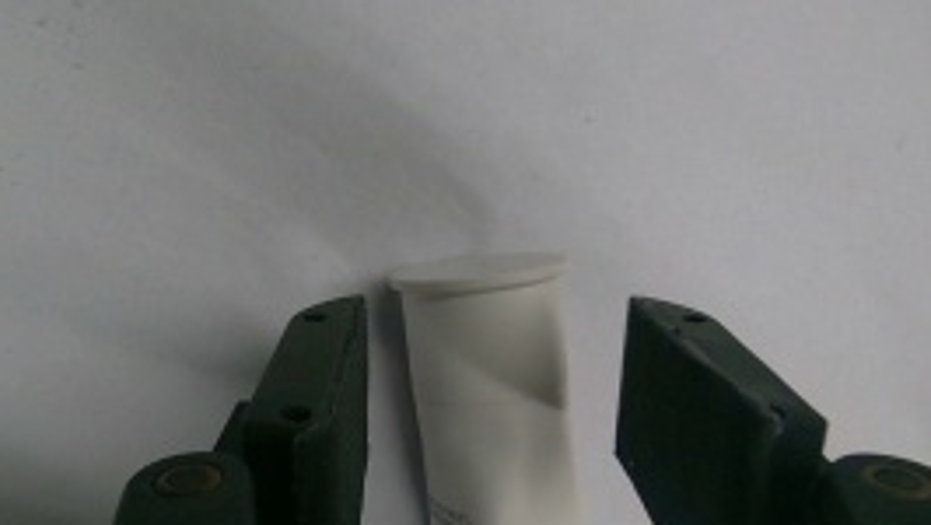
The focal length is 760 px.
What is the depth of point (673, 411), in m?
0.093
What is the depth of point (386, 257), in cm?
12.5
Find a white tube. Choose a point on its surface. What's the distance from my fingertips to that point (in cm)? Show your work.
Where the fingertips would meet: at (512, 367), depth ≈ 11.2 cm
White tube: at (498, 512), depth ≈ 11.6 cm
Ahead = object depth - fingertip depth = 11.6 - 11.2 = 0.4 cm
Right of the fingertips ≈ -0.2 cm
Down from the fingertips ≈ 2.2 cm
Total distance = √(ahead² + right² + down²) = √(0.4² + (-0.2)² + 2.2²) = 2.2 cm
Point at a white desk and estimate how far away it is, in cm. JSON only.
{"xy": [19, 145], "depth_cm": 10.0}
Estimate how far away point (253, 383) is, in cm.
11.7
